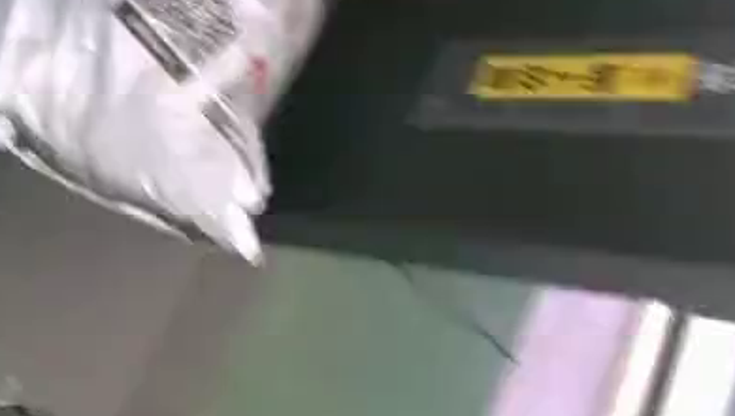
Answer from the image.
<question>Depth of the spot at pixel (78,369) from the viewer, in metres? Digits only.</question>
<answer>0.341</answer>
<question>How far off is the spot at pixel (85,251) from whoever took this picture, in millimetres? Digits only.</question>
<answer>344</answer>
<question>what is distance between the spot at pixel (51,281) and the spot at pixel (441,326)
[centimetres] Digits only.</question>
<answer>32.1</answer>
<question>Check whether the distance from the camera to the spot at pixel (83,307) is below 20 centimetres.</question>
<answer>no</answer>
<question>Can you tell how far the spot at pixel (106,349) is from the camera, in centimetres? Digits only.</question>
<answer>35.2</answer>
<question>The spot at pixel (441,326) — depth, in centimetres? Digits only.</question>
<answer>59.0</answer>
